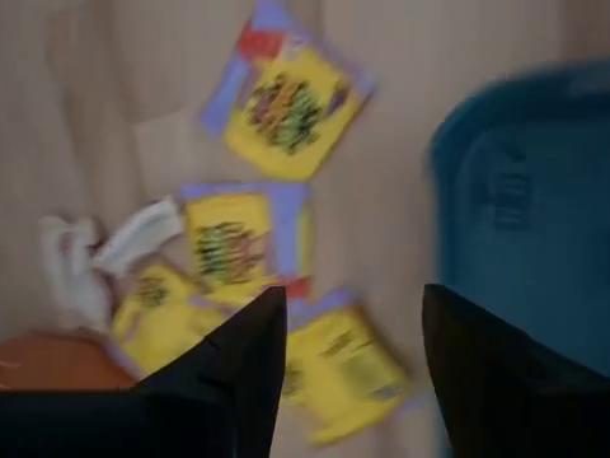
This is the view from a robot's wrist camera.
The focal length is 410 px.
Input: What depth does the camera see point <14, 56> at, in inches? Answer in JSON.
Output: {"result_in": 11.1}
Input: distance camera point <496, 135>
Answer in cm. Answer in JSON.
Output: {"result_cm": 20.3}
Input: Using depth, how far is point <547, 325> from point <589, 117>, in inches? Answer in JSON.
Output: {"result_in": 4.2}
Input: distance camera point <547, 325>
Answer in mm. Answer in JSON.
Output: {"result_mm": 216}
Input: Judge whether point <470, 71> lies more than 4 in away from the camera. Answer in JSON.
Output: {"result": true}
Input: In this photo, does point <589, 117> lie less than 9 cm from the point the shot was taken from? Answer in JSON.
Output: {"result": false}
